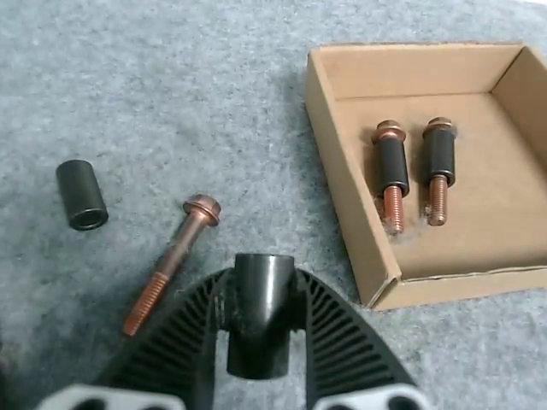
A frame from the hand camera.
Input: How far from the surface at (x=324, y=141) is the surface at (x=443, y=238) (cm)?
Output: Approximately 8.5 centimetres
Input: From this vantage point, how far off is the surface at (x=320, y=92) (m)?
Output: Approximately 0.219 metres
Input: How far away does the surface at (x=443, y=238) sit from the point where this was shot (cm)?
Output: Approximately 21.2 centimetres
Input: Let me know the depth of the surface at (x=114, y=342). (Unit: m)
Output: Approximately 0.165 metres
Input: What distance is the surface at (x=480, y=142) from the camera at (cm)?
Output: Approximately 25.8 centimetres
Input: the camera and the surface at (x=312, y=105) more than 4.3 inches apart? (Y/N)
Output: Y
